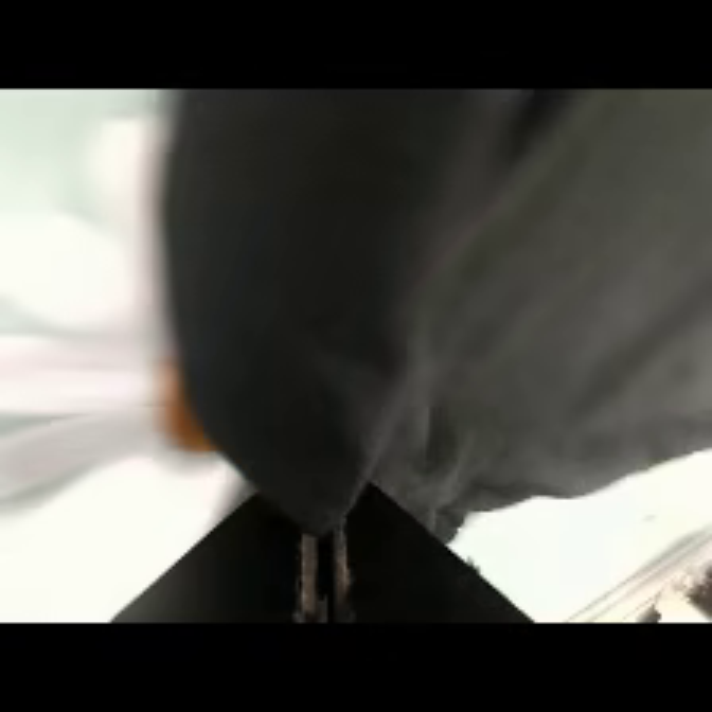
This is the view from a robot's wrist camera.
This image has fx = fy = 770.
Relative to the camera, the spot at column 68, row 513 sits at a depth of 0.148 m.
The photo places the spot at column 58, row 344 at a depth of 0.130 m.
The range from the camera to the spot at column 205, row 484 is 0.170 m.
The estimated depth of the spot at column 33, row 173 from the camera is 0.113 m.
The depth at the spot at column 52, row 166 is 0.115 m.
The spot at column 116, row 522 sits 0.158 m from the camera.
distance from the spot at column 52, row 166 to the spot at column 71, row 513 is roughly 0.068 m
